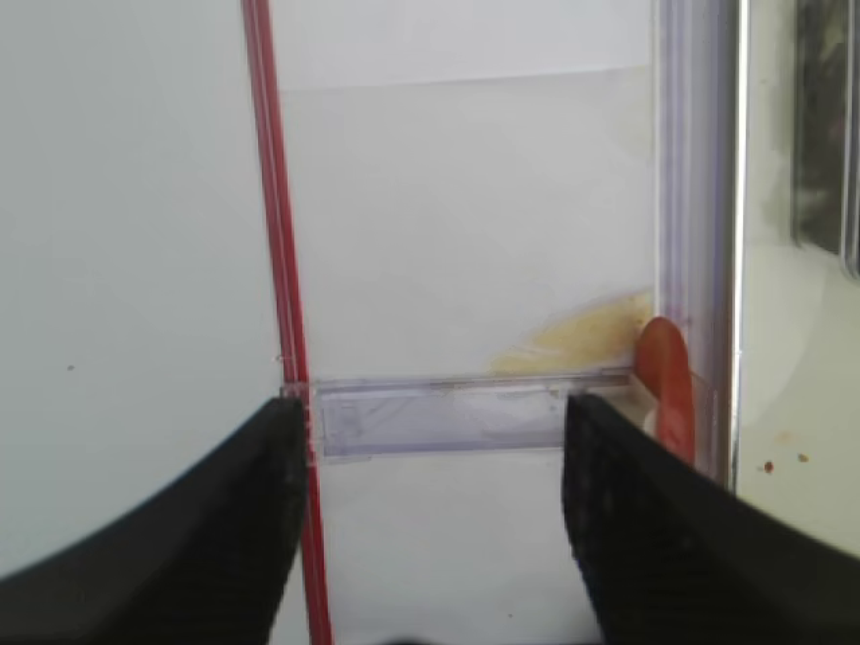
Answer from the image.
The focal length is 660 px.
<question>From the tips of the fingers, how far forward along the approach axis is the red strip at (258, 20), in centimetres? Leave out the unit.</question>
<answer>18.5</answer>
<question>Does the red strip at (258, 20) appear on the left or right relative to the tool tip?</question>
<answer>left</answer>
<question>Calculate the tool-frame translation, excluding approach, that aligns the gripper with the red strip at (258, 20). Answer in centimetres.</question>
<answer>left 6.8, then up 7.4</answer>
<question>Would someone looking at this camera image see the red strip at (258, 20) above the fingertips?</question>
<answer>yes</answer>
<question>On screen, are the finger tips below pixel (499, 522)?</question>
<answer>no</answer>
